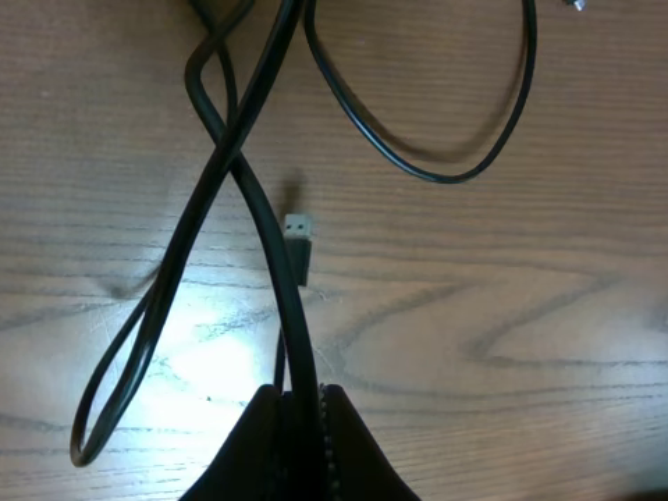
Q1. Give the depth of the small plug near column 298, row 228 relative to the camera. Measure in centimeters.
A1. ~23.4 cm

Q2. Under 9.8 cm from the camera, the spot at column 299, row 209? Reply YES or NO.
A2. NO

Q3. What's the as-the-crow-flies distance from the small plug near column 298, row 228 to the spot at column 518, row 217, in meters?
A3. ~0.133 m

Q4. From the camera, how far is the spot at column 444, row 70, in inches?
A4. ~9.3 in

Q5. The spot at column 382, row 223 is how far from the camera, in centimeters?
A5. ~24.9 cm

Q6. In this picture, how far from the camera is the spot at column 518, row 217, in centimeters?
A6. ~27.4 cm

